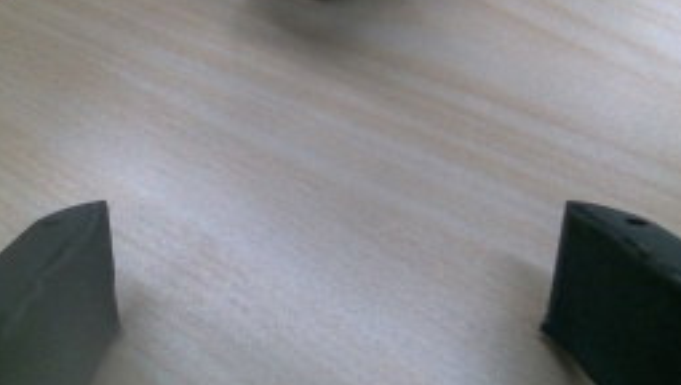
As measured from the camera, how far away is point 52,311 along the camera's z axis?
6.7 centimetres

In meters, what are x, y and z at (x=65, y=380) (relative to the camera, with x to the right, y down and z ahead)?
(-0.036, 0.024, 0.071)

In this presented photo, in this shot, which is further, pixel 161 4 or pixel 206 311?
pixel 161 4

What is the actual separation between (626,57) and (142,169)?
0.372 feet

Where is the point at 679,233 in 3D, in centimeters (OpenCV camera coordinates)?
(6.6, 0.8, 12.1)

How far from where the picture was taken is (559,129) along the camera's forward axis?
0.430 feet

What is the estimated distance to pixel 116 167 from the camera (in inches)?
4.67

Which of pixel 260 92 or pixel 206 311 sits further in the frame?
pixel 260 92

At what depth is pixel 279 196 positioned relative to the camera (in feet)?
0.39

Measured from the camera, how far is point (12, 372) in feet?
0.19

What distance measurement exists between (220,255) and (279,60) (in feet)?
0.17

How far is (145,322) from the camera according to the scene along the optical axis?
10.3 cm

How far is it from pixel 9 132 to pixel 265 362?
0.249 feet

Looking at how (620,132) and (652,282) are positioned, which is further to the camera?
(620,132)

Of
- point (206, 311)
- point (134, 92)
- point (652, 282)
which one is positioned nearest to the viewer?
point (652, 282)

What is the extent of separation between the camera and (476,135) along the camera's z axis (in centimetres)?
12.9

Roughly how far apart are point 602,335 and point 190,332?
0.07 meters

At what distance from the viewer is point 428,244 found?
116mm

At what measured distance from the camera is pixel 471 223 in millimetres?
118

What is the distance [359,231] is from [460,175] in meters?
0.03

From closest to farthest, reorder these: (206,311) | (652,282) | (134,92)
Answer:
(652,282) < (206,311) < (134,92)

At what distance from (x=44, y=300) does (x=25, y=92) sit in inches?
3.18

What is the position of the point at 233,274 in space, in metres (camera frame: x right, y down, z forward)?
(-0.021, 0.016, 0.109)
